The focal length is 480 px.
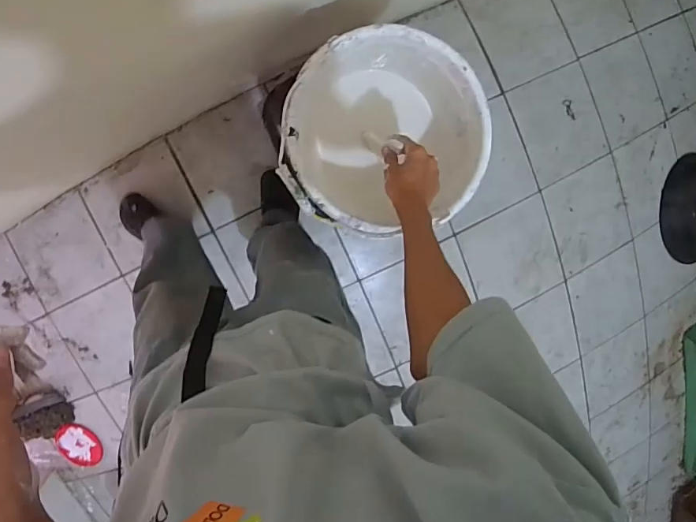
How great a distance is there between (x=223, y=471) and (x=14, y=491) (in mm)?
138

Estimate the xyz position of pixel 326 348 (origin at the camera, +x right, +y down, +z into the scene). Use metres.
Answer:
(-0.019, 0.085, 0.471)

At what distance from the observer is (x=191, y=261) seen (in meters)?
0.964

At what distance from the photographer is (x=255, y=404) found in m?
0.383

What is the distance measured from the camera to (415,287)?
1.652ft

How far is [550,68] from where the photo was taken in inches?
50.51

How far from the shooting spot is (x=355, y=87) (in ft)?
2.440

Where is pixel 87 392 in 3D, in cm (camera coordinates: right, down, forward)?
(-84.9, 45.3, 140.2)

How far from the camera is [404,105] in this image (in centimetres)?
77.7

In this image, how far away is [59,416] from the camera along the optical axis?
139.6 cm

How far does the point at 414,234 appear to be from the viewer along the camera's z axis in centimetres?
56.9

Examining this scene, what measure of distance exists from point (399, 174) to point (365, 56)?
0.584ft

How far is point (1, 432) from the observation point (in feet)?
0.708

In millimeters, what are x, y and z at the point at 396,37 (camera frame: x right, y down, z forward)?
(79, -307, 623)
